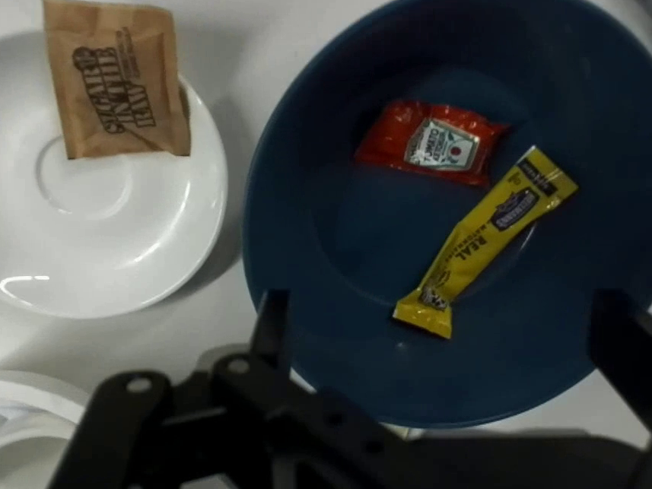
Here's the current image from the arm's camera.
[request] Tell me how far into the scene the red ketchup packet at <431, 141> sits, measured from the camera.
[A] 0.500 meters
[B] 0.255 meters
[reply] B
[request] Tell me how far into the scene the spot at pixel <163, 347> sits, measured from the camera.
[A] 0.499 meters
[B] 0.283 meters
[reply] B
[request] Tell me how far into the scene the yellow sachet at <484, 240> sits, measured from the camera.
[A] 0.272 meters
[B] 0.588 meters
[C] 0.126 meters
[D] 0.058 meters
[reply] A
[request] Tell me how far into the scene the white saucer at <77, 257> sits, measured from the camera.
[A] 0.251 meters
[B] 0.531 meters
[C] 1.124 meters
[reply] A
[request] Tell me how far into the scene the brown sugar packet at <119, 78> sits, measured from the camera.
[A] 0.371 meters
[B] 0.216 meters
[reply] B
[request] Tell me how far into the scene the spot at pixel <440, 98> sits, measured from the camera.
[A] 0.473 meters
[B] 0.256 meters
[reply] B
